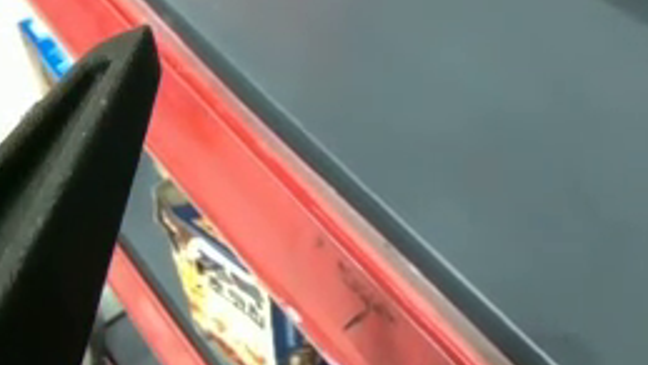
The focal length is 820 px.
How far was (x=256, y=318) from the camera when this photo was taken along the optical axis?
55.7 centimetres

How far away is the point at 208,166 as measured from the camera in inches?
11.30

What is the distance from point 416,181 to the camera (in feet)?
0.80

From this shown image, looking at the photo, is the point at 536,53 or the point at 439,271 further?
the point at 536,53

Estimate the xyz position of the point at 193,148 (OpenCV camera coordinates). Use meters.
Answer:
(-0.044, -0.013, 0.293)

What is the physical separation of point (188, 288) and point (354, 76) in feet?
1.28

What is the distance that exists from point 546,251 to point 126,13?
0.18 metres

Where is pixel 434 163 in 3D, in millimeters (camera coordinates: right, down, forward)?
(33, -6, 247)

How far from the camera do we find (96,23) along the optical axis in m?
0.34

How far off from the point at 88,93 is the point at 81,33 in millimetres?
264

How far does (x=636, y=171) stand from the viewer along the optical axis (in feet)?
0.79

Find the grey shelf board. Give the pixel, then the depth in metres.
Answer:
(574, 61), 0.270 metres

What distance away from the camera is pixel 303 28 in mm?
290

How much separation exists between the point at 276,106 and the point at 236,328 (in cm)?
35.8

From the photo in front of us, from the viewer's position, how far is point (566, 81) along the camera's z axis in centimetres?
26.5

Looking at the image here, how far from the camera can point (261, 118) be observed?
274mm
